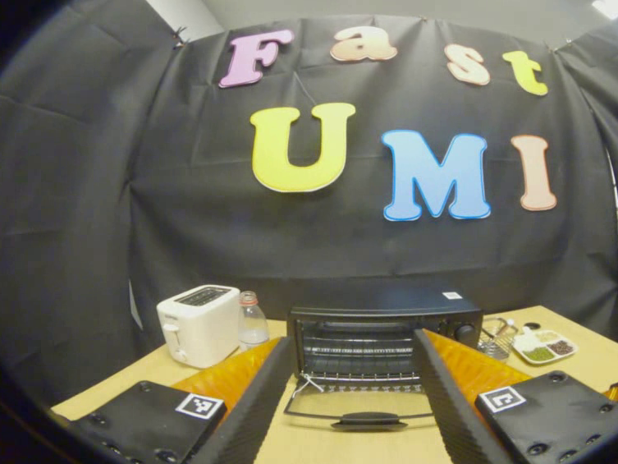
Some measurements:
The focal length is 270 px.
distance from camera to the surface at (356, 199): 0.777 m.
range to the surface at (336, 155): 0.776 m.
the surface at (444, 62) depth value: 0.708 m.
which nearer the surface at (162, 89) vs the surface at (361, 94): The surface at (361, 94).
